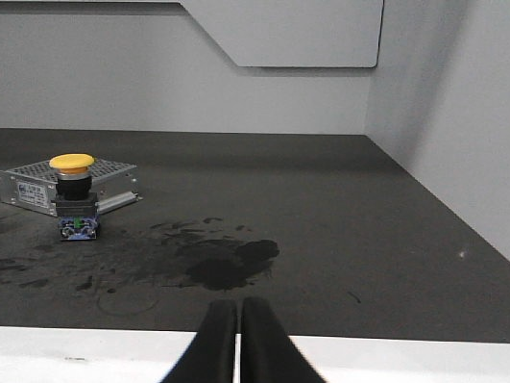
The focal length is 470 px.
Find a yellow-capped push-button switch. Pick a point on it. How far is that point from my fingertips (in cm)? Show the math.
Where the fingertips would meet: pixel (237, 333), depth ≈ 12.0 cm
Yellow-capped push-button switch: pixel (70, 164), depth ≈ 41.9 cm
Forward = object depth − fingertip depth = 41.9 − 12.0 = 29.9 cm
Right of the fingertips ≈ -14.7 cm
Down from the fingertips ≈ -7.5 cm
Total distance = √(forward² + right² + down²) = √(29.9² + (-14.7)² + (-7.5)²) = 34.2 cm
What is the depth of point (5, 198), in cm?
54.4
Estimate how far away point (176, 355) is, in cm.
25.5
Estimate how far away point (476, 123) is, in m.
0.484
